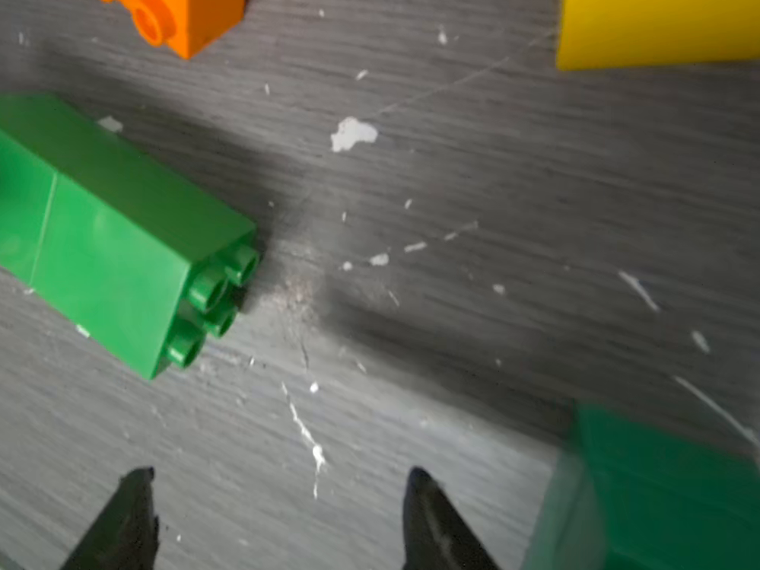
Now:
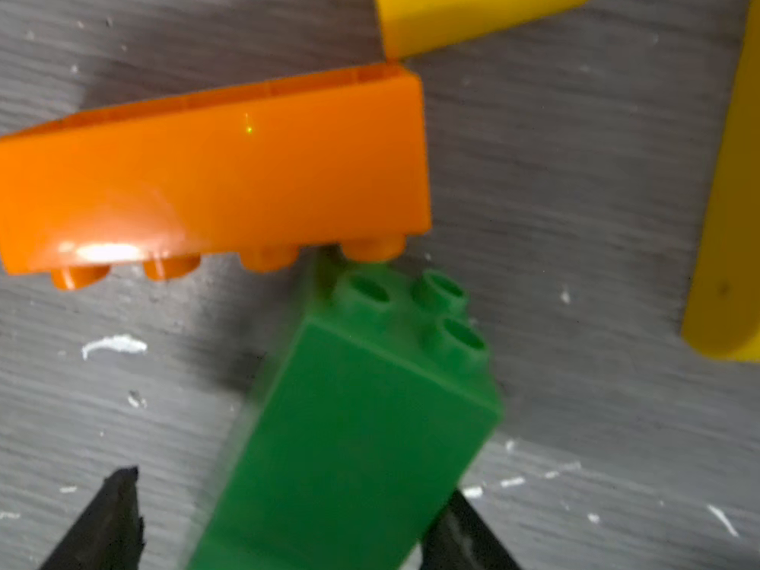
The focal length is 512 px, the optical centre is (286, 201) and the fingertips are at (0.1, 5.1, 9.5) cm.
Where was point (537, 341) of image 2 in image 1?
[420, 87]
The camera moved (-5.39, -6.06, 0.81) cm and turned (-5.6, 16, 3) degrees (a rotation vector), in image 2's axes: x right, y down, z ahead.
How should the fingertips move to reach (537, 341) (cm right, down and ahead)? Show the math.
Same point in image 1: (420, 87)
Lens distortion: small
Corrected for the turn = (420, 87) rotated by (5.6, -16, -3) degrees = (268, 34)
Parallax in y = 34 - 341 = -307 px
Pixels from centre = 34 - 201 = -167 px
Depth = (focal length * move down - pixels from centre * move ahead) / parallax = (512 * (-6.06) - (-167) * 0.81) / (-307) = (-3102.72 - (-135.27)) / (-307) = -2967.45 / (-307) = 9.7 cm
Right of the camera = (x - centre x) * depth / focal length = (537 - 286) * 9.7 / 512 = 4.8 cm
Down from the camera = (y - centre y) * depth / focal length = (341 - 201) * 9.7 / 512 = 2.7 cm
Offset = (right, down, depth) - fingertips = (4.8, 2.7, 9.7) - (0.1, 5.1, 9.5) = (4.7, -2.4, 0.2) cm
If I closed now, would that point be between the fingertips? no
